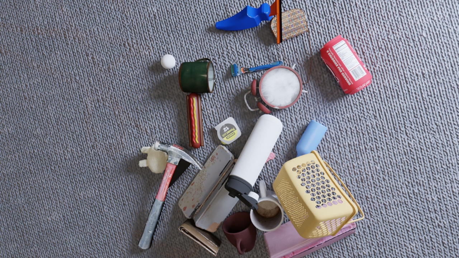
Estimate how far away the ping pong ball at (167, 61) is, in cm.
91.3
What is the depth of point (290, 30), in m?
0.853
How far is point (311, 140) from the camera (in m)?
0.843
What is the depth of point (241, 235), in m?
0.833
